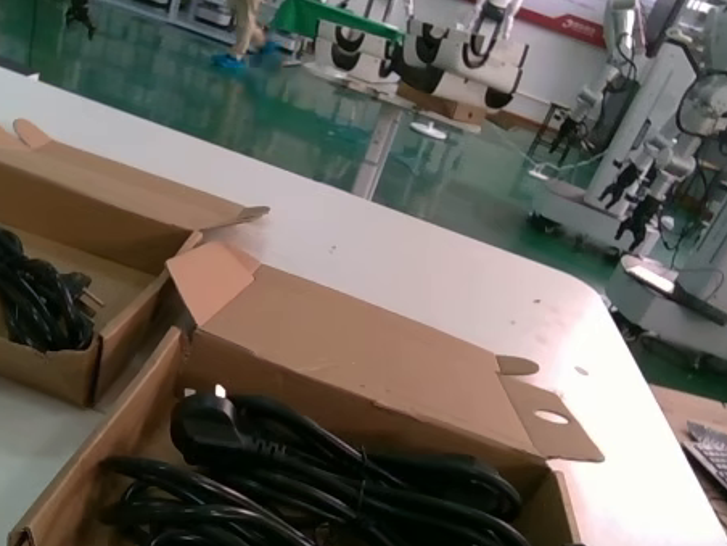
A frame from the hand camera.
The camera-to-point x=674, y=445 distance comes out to 55.7 centimeters.
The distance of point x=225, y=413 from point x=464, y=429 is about 15.0 centimeters.
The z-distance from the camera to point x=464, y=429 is 38.9 centimeters.
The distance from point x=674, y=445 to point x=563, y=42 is 486.5 centimeters.
